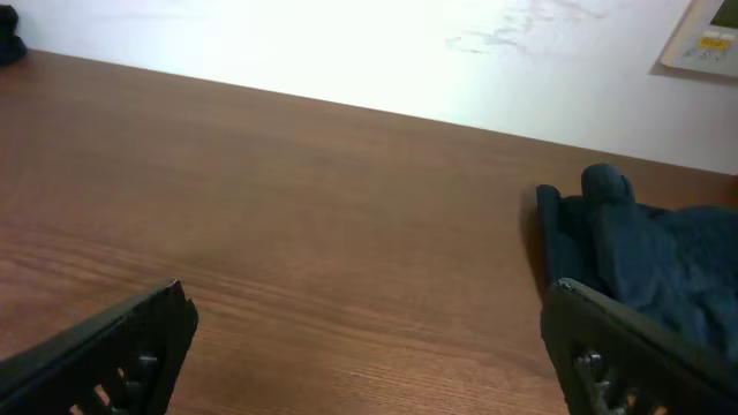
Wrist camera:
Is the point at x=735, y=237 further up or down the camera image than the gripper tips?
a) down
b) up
b

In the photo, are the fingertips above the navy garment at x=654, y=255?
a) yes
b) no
b

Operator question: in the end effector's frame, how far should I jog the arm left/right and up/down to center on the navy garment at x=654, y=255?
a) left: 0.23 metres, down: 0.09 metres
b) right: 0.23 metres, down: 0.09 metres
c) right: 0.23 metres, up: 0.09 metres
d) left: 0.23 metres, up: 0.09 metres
b

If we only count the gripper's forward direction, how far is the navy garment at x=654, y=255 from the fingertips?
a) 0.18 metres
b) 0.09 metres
a

